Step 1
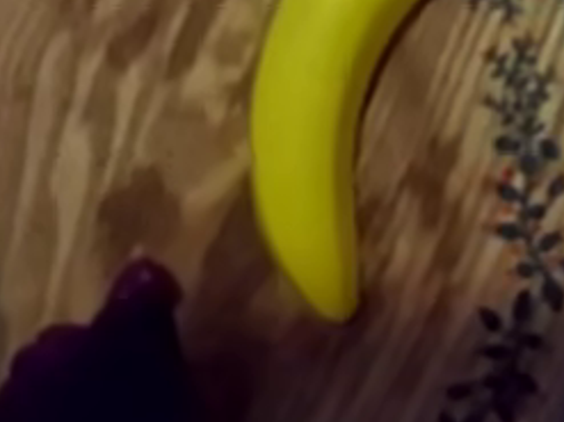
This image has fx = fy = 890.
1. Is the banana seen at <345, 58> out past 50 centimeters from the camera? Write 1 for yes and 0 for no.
0
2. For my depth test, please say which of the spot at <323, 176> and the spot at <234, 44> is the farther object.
The spot at <234, 44>.
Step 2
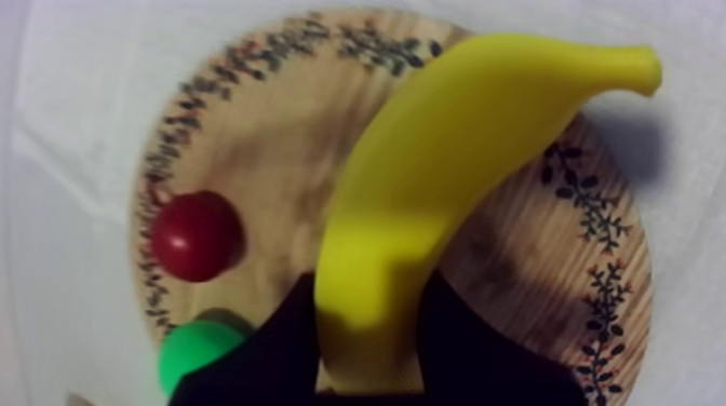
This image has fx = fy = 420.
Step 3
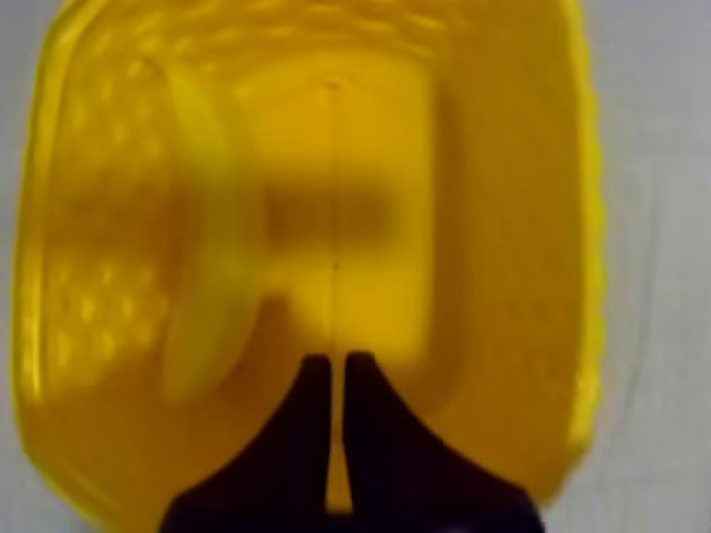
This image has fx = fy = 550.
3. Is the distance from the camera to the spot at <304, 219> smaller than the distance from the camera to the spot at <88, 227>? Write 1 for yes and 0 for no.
0
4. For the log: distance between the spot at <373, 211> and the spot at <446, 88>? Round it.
Roughly 7 centimeters.
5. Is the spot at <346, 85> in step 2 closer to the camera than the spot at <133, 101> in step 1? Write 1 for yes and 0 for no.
1
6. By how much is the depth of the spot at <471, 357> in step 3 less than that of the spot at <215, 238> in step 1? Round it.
5 centimeters.
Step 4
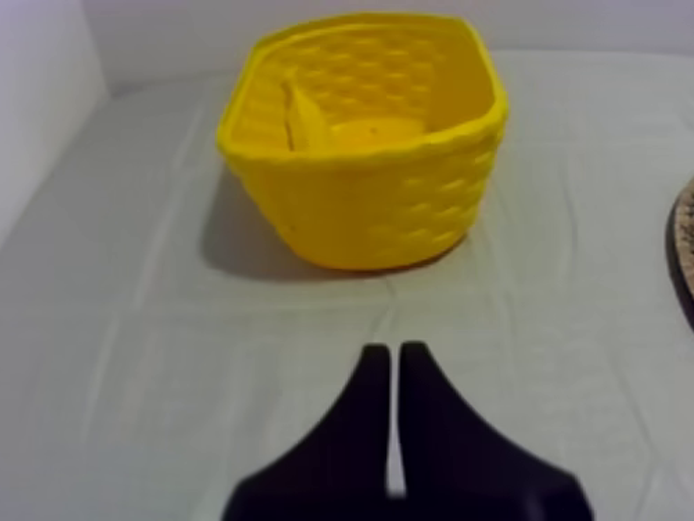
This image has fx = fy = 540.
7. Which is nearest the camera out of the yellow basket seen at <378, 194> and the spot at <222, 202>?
The yellow basket seen at <378, 194>.
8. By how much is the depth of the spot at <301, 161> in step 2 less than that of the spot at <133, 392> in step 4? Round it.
12 centimeters.
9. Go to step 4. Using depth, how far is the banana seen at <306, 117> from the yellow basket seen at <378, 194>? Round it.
Roughly 21 centimeters.
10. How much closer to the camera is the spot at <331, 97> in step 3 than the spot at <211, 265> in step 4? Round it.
17 centimeters.
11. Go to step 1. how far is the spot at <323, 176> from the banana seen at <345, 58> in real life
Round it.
Roughly 3 centimeters.
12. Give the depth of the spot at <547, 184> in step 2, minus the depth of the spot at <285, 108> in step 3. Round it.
-9 centimeters.
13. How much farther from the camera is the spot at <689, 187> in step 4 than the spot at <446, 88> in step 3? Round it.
15 centimeters.
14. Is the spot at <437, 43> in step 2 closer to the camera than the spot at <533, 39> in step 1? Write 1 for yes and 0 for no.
1
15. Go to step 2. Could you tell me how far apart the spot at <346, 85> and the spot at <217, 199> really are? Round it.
Roughly 10 centimeters.
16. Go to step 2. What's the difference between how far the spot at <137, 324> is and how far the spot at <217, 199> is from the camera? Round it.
Roughly 7 centimeters.
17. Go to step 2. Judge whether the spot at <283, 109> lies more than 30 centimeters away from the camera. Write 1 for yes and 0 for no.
0
